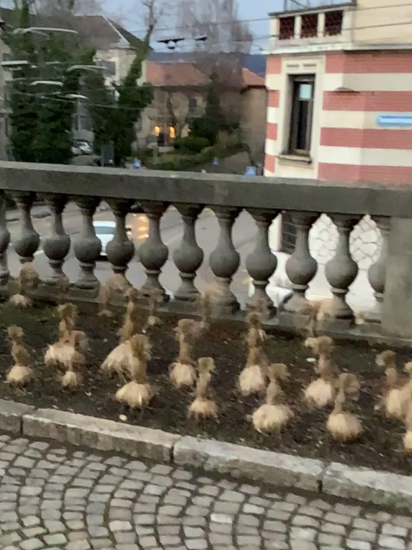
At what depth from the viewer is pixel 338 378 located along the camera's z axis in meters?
4.53

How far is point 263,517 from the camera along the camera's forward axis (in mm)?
3464

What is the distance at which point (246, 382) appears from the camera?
4553mm

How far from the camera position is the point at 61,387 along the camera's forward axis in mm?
4546

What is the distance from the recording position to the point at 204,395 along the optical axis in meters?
4.42

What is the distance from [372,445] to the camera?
154 inches
